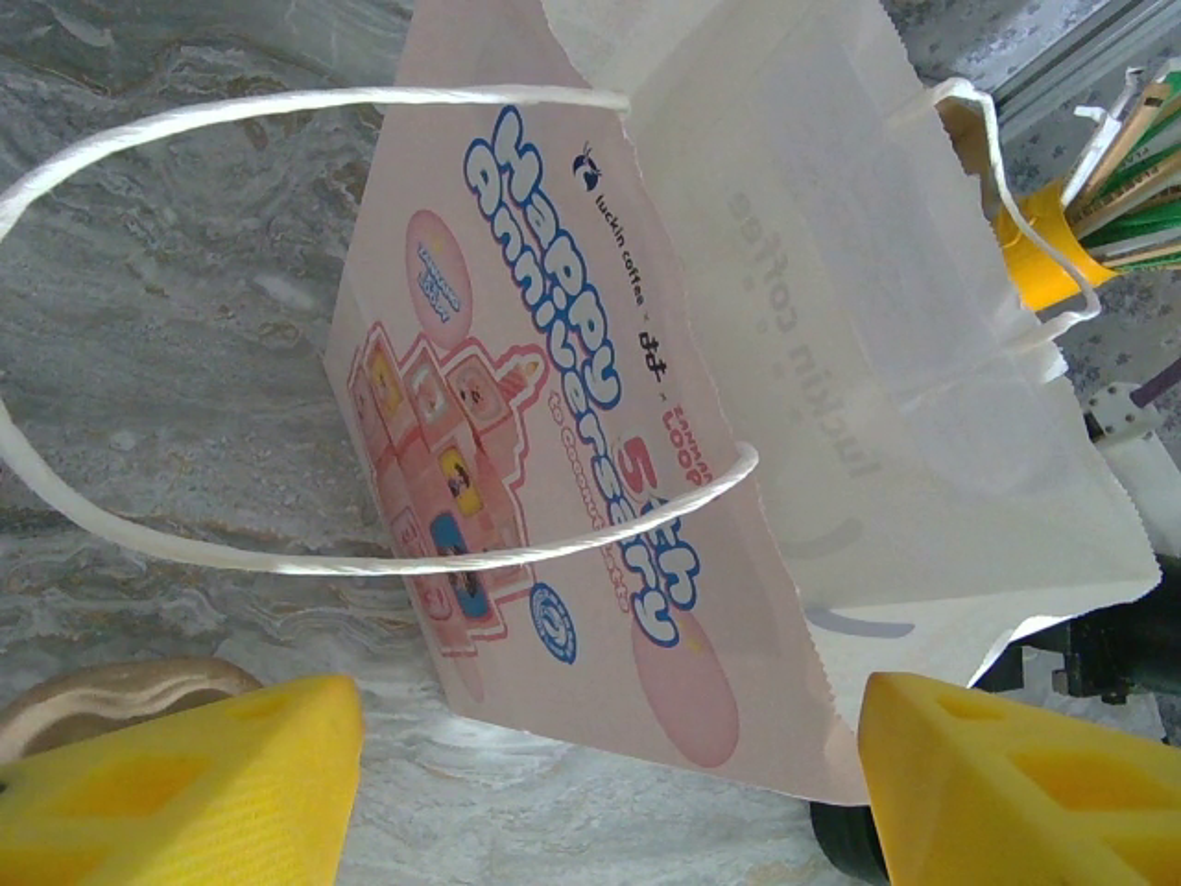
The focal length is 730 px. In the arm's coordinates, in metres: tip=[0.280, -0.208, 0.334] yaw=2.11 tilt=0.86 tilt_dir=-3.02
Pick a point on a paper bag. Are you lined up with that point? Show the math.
Paper bag: at (530, 392)
Going straight down, the gripper lands at: (347, 695)
Gap right in the picture ≈ 0.018 m
Gap up in the picture ≈ 0.083 m
Picture right, in the arm's axes = (cos(yaw), sin(yaw)) = (cos(2.11), sin(2.11)) = (-0.513, 0.858)
Picture up, in the arm's axes = (-sin(yaw), cos(yaw)) = (-0.858, -0.513)
Move = gap right · picture right + gap up · picture up = 0.018 · (-0.513, 0.858) + 0.083 · (-0.858, -0.513) = (-0.080, -0.027) m
Target = tip + move = (0.280, -0.208) + (-0.080, -0.027) = (0.200, -0.235) m
Length of the move = √((-0.080)² + (-0.027)²) = 0.084 m
Lined up (within 0.02 m)? 0.084 ≥ 0.02, so no
